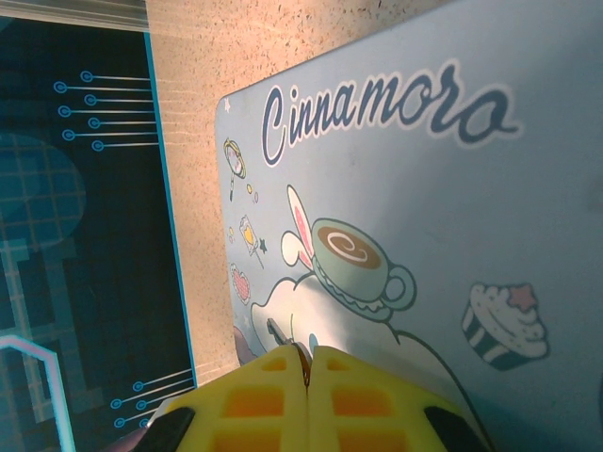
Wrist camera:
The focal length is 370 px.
Query: Please report the distance between the lens and the spot at 224,174.
Result: 15 cm.
Query: Please report the distance between the lens and the pale blue cartoon tin at 405,217.
Result: 7 cm.
Query: Please report the distance between the lens and the spot at 317,92.
Result: 9 cm.
Query: Please report the distance between the lens and the spot at 123,117.
Result: 62 cm.
Query: Please report the distance between the lens and the spot at 123,165.
Result: 63 cm.
Query: Please report the distance between the lens and the spot at 125,177.
Result: 63 cm.
